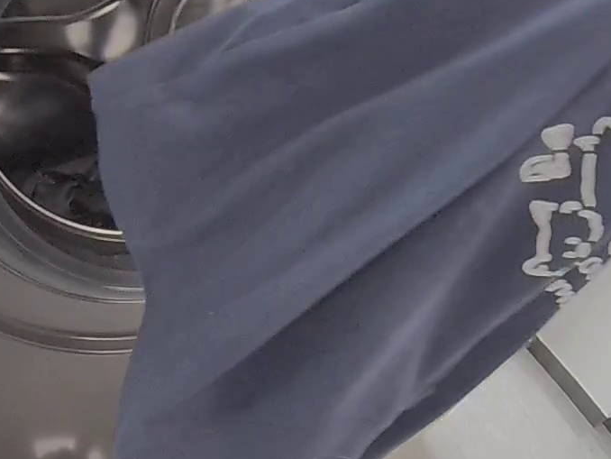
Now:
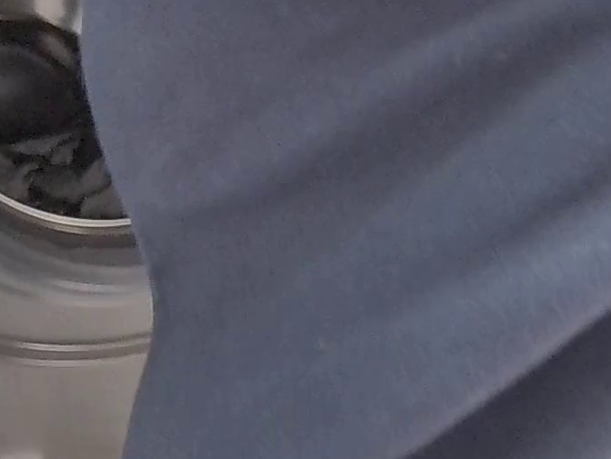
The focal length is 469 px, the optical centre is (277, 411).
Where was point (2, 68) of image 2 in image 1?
[37, 93]
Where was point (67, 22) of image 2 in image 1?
[93, 51]
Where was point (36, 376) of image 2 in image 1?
[81, 362]
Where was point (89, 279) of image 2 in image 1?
[125, 282]
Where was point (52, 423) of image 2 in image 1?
[94, 403]
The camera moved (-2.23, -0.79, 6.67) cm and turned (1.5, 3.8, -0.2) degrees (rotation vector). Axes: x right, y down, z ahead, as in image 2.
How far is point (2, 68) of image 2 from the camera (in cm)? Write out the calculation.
Same point in image 1: (37, 93)
Lens distortion: too large to triangulate
Depth ≈ 37.9 cm
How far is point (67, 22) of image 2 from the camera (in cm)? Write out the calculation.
Same point in image 1: (93, 51)
Lens distortion: too large to triangulate
Depth ≈ 36.8 cm
